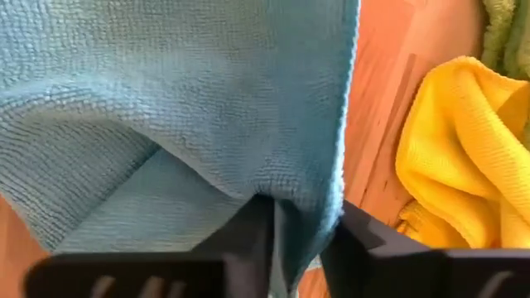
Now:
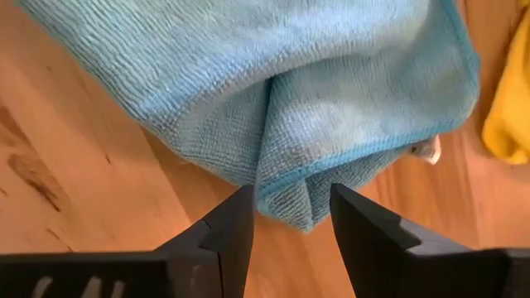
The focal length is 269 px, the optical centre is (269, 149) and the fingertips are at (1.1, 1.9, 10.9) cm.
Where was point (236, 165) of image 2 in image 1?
[51, 214]
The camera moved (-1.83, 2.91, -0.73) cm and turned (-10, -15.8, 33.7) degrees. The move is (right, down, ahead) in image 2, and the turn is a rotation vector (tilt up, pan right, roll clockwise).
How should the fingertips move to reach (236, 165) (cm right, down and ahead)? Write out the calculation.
Same point in image 1: (51, 214)
Lens distortion: small
With the camera's turn undone = (51, 214) rotated by (10, 15.8, -33.7) degrees = (202, 233)
Parallax in y = 233 - 165 = 68 px
Pixels from centre = 233 - 149 = 84 px
Depth = (focal length · move down - pixels from centre · move ahead) / parallax = (269 · 2.91 - 84 · (-0.73)) / 68 = (782.79 - (-61.32)) / 68 = 844.11 / 68 = 12.4 cm
Right of the camera = (x - centre x) · depth / focal length = (236 - 269) · 12.4 / 269 = -1.5 cm
Down from the camera = (y - centre y) · depth / focal length = (165 - 149) · 12.4 / 269 = 0.7 cm
Offset = (right, down, depth) - fingertips = (-1.5, 0.7, 12.4) - (1.1, 1.9, 10.9) = (-2.6, -1.2, 1.5) cm
Between the fingers? no
